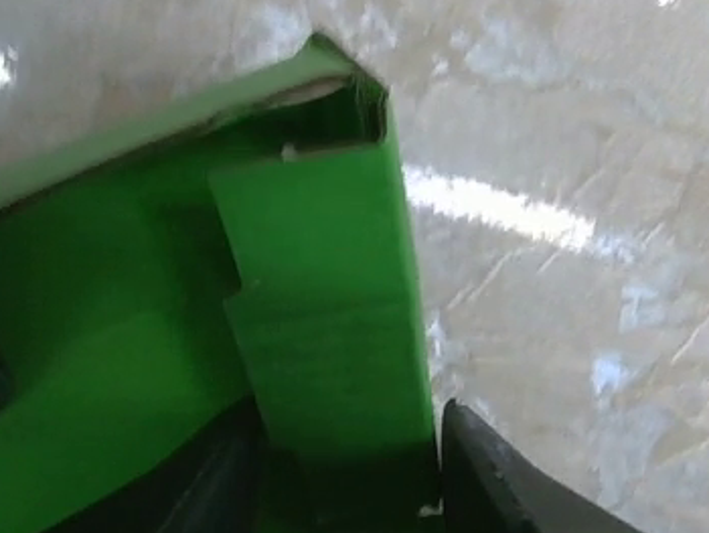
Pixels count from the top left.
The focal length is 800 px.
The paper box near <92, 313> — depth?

Approximately 4.8in.

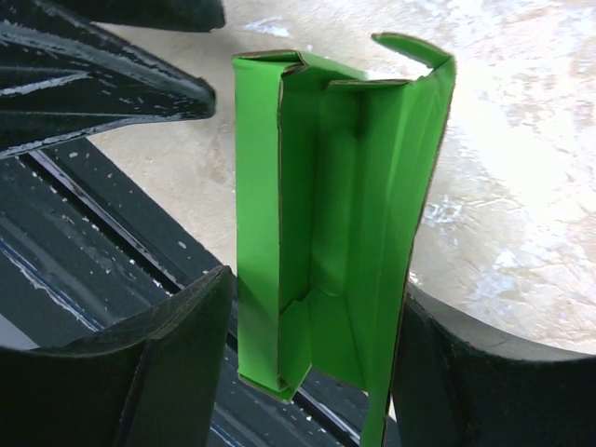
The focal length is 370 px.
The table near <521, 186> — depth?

Approximately 7.4in.

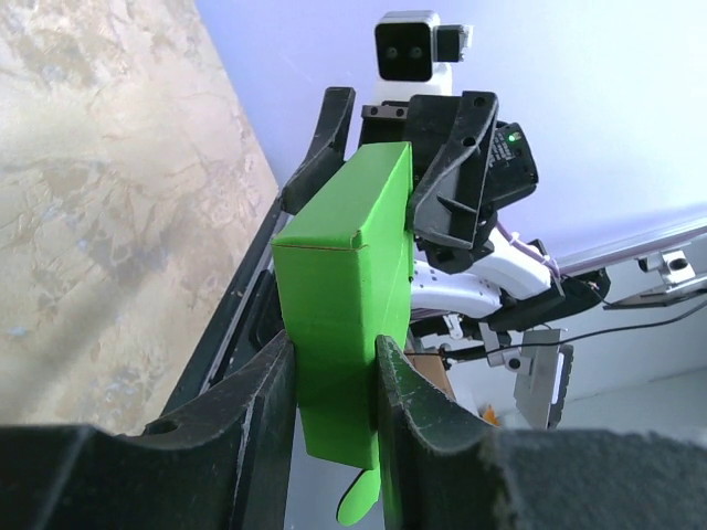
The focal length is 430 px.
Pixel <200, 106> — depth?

Approximately 20.4in.

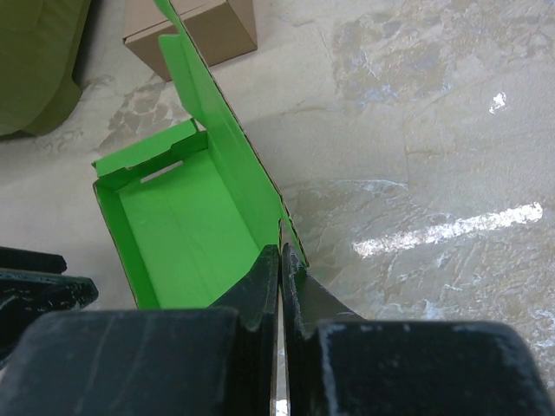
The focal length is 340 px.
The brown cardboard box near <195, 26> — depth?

Approximately 9.8in.

